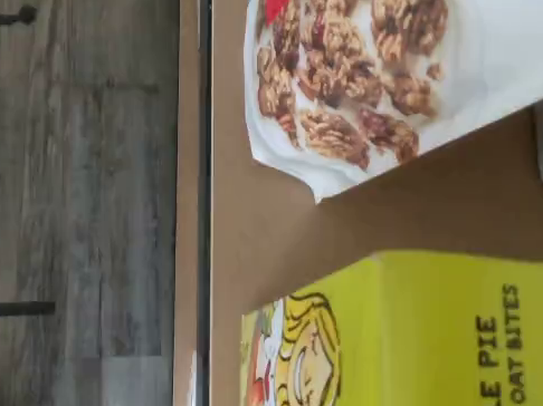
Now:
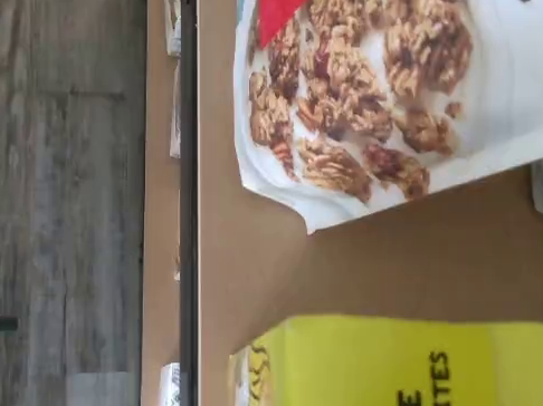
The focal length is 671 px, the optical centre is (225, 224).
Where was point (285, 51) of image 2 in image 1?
[287, 26]
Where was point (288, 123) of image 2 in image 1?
[291, 94]
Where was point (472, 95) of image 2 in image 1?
[449, 57]
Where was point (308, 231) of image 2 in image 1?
[316, 200]
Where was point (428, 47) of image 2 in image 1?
[410, 13]
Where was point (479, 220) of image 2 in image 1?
[485, 191]
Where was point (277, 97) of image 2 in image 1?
[281, 70]
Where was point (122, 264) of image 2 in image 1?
[155, 252]
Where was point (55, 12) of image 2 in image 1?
[91, 7]
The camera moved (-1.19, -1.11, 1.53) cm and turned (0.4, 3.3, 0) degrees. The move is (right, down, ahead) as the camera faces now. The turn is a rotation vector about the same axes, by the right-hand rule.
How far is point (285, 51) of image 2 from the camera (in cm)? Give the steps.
Same point in image 1: (287, 26)
Lens distortion: small
Corrected for the turn = (287, 26) rotated by (-0.4, -3.3, 0) degrees = (248, 32)
Parallax in x = 248 − 285 = -37 px
Pixels from centre = 248 − 225 = 23 px
Depth = (focal length × move right − pixels from centre × move ahead) ÷ parallax = (671 × (-1.19) − 23 × 1.53) ÷ (-37) = (-798.49 − 35.19) ÷ (-37) = -833.68 ÷ (-37) = 22.5 cm
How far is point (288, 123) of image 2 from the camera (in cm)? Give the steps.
Same point in image 1: (291, 94)
Lens distortion: small
Corrected for the turn = (291, 94) rotated by (-0.4, -3.3, 0) degrees = (252, 99)
Parallax in x = 252 − 288 = -36 px
Pixels from centre = 252 − 225 = 27 px
Depth = (focal length × move right − pixels from centre × move ahead) ÷ parallax = (671 × (-1.19) − 27 × 1.53) ÷ (-36) = (-798.49 − 41.31) ÷ (-36) = -839.8 ÷ (-36) = 23.3 cm
